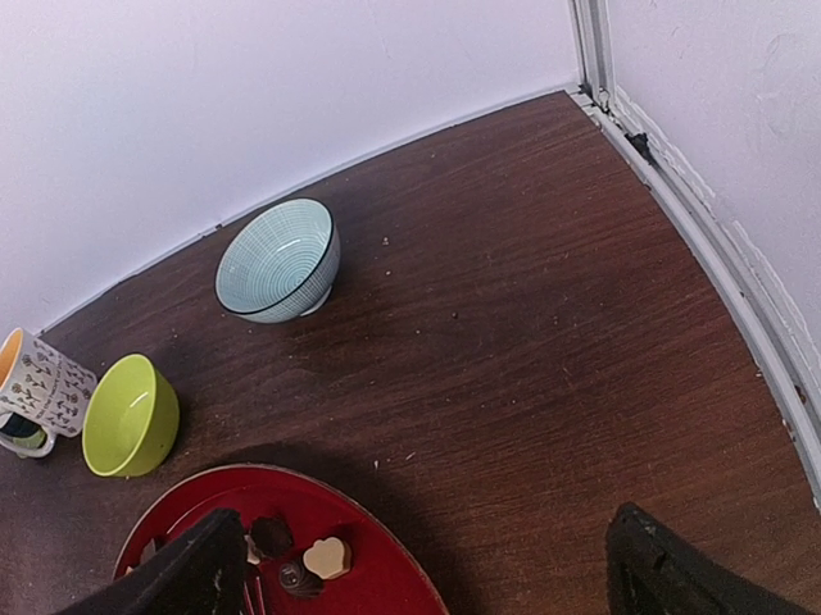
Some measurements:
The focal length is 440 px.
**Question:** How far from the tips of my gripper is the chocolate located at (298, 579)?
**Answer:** 7.2 in

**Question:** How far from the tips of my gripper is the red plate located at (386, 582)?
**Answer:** 6.4 in

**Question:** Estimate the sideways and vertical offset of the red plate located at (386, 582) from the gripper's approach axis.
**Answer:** left: 0.8 in / down: 5.7 in

